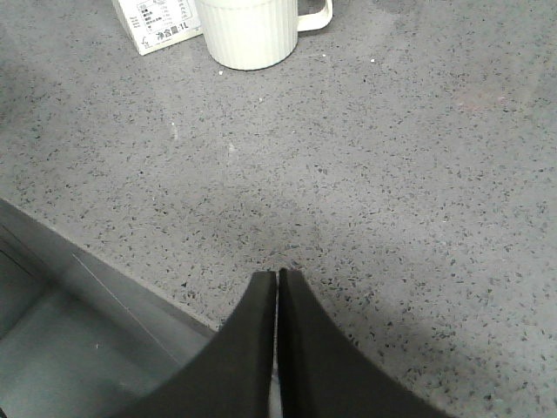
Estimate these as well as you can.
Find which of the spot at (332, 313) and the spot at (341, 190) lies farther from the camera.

The spot at (341, 190), it's more distant.

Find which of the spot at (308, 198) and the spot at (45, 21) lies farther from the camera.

The spot at (45, 21), it's more distant.

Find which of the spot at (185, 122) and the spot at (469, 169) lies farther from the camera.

The spot at (185, 122), it's more distant.

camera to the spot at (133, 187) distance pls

27.7 centimetres, roughly.

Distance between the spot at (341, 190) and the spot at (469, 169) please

About 8.1 centimetres, straight-line.

